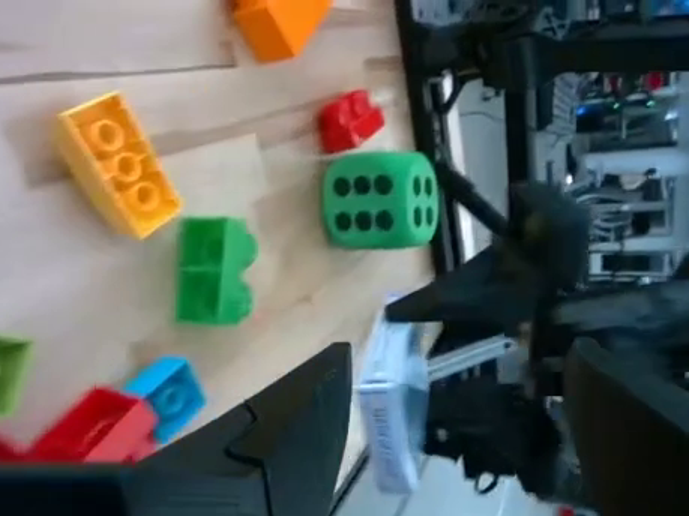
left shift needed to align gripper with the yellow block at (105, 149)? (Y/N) Y
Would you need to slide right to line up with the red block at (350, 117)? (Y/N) N
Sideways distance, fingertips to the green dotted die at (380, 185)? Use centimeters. Left: 3.7cm
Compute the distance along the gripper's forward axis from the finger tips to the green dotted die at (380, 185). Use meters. Approx. 0.297m
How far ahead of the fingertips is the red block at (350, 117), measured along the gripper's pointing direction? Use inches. Approx. 13.2in
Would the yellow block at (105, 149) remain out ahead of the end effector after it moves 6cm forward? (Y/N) Y
